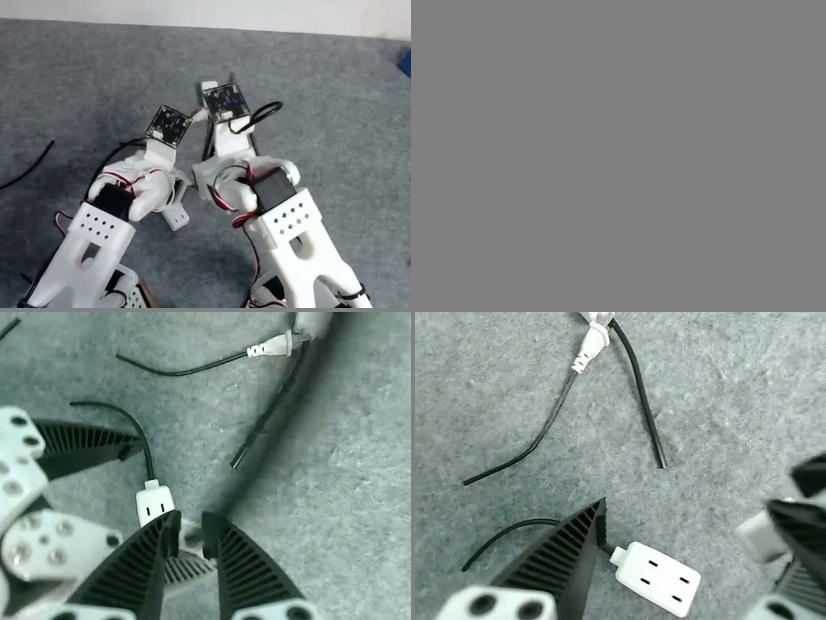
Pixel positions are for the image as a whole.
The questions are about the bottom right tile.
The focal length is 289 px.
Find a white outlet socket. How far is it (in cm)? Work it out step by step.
Location: (657, 578)
Edge pixels: (612, 554), (693, 597)
Size in pixels = √((693 - 612)² + (597 - 554)²) = 92 px
Real size ≈ 5.6 cm
Distance from the camera = focal length · real size / size in pixels = 289 · 5.6 / 92 = 17.6 cm
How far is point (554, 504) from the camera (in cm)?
21.2
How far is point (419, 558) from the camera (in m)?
0.210
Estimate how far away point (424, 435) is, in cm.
23.0
